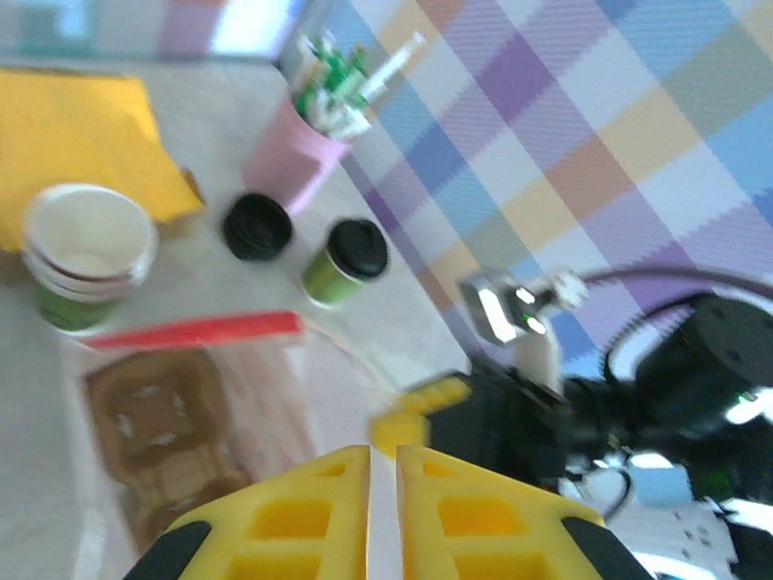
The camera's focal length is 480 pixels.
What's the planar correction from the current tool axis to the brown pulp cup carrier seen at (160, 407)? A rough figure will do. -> 18 cm to the left, 19 cm down
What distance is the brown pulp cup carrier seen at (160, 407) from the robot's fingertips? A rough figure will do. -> 36 cm
